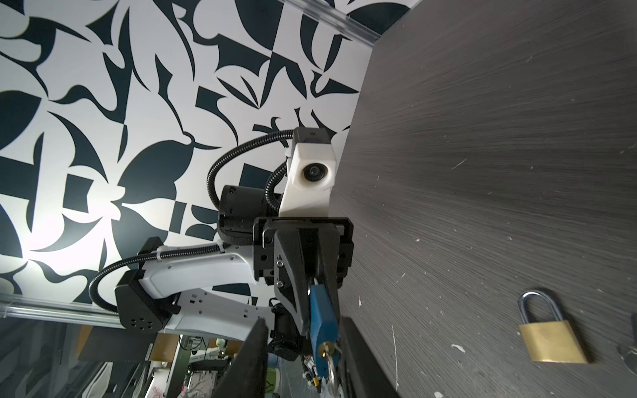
How far forward of the tool tip is the padlock at (322,320), along the tool axis? Use a full sentence.
Along the gripper's pointing direction, the padlock at (322,320) lies ahead of the fingertips by 0.8 in.

aligned with the padlock at (322,320) within 2 in? Yes or no?
Yes.

